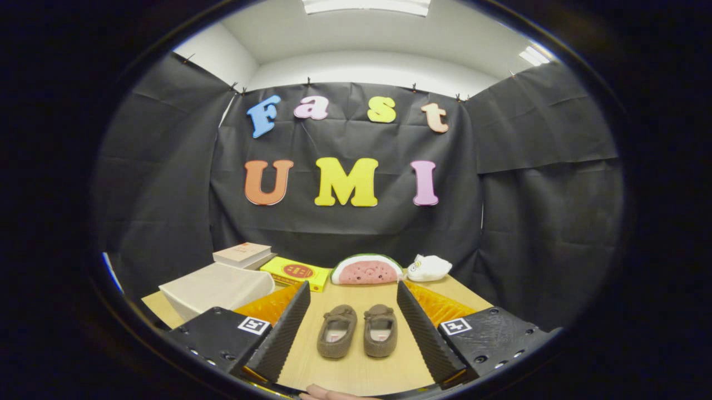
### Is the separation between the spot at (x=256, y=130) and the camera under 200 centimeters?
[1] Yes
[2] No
[1] Yes

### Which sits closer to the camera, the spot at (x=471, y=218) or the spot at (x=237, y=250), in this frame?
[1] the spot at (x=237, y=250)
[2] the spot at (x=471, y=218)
[1] the spot at (x=237, y=250)

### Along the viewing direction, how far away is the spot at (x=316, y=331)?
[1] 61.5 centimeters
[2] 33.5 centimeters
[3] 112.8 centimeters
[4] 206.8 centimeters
[2] 33.5 centimeters

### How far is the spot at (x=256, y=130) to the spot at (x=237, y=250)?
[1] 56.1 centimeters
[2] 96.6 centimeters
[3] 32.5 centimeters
[2] 96.6 centimeters

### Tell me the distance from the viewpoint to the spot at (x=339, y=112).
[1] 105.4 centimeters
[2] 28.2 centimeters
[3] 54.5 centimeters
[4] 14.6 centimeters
[1] 105.4 centimeters

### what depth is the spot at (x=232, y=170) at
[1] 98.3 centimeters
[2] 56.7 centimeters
[1] 98.3 centimeters

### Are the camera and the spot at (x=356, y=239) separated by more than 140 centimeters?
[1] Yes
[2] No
[2] No

